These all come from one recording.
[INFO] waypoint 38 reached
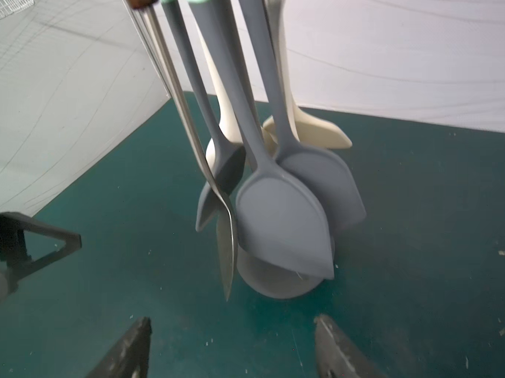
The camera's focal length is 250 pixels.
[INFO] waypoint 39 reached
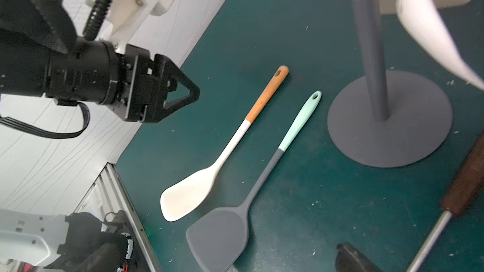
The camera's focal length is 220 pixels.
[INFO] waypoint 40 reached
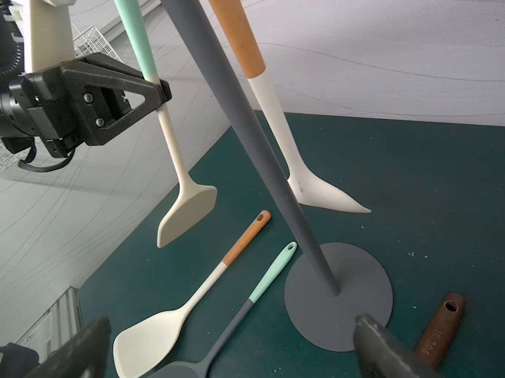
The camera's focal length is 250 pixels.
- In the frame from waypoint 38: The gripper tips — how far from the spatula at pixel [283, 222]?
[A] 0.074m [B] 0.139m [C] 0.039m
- [B] 0.139m
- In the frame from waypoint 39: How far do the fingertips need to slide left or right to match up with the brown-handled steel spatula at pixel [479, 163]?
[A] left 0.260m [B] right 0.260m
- [B] right 0.260m
